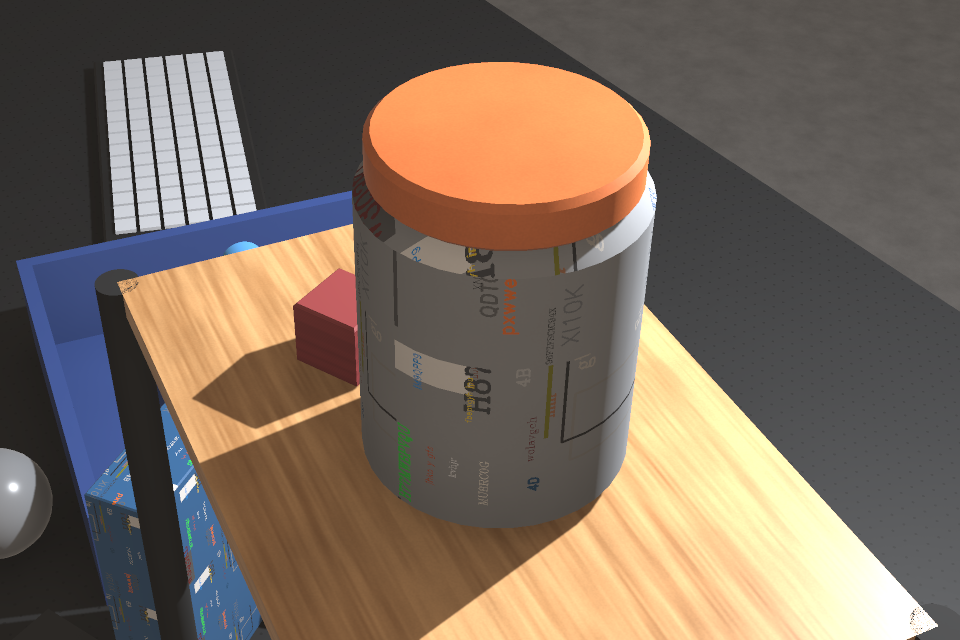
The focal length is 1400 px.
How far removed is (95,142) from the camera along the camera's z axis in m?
1.228

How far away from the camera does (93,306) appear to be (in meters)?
1.000

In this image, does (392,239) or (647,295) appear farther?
(647,295)

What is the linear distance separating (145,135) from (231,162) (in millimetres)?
90

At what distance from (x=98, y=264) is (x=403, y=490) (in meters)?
0.606

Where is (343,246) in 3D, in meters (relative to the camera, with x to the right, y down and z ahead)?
(-0.054, -0.029, 0.553)

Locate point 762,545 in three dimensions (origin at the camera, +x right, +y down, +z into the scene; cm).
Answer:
(8.8, 7.0, 43.4)

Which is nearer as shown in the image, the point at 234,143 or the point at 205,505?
the point at 205,505

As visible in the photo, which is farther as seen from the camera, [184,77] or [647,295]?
[184,77]

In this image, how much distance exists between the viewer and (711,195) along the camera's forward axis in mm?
1184

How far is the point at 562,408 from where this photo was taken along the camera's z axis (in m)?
0.403

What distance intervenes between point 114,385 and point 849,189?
2289 millimetres

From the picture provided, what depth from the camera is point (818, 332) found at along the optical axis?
3.419ft

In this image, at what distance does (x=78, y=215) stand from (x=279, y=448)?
0.737m

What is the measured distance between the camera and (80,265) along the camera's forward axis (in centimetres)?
97.6

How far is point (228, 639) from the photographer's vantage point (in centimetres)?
77.9

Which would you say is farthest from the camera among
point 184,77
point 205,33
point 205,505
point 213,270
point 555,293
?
point 205,33

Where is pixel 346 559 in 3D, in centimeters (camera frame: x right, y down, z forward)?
(-4.1, 7.3, 42.6)

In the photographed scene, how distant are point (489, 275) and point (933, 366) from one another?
724 millimetres

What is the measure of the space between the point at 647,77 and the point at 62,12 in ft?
5.795

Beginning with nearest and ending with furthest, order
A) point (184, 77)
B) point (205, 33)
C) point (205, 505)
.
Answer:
point (205, 505) < point (184, 77) < point (205, 33)

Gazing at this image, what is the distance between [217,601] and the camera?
2.465 feet

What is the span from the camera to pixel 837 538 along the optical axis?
1.433 ft
